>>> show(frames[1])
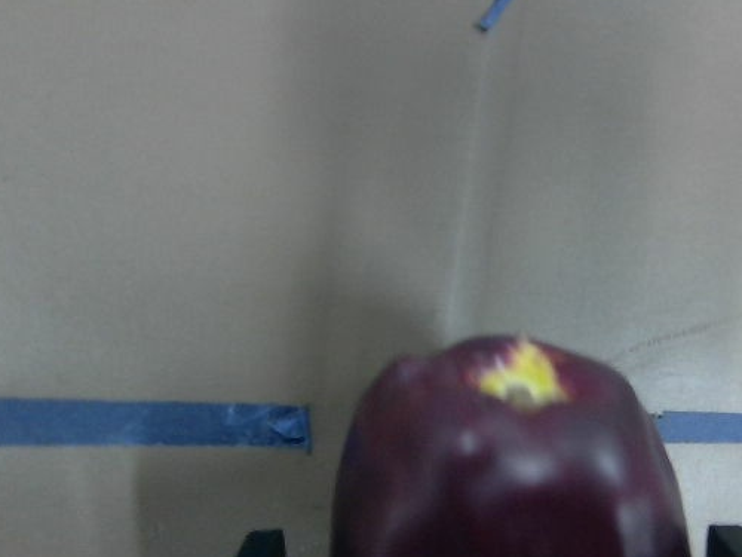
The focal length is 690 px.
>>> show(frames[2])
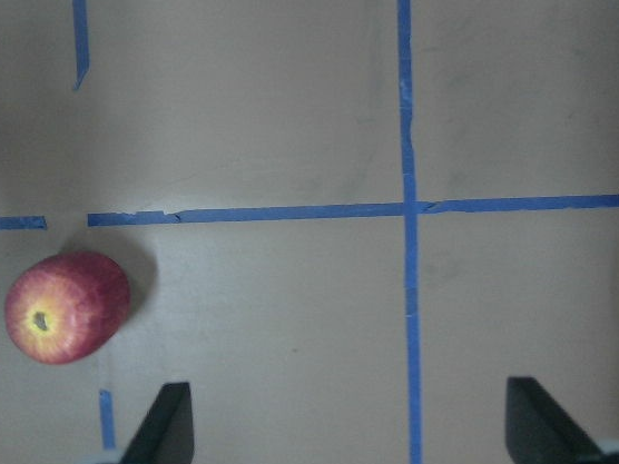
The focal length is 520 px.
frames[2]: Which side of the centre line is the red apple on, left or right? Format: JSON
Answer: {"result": "left"}
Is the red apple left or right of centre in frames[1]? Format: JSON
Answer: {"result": "right"}
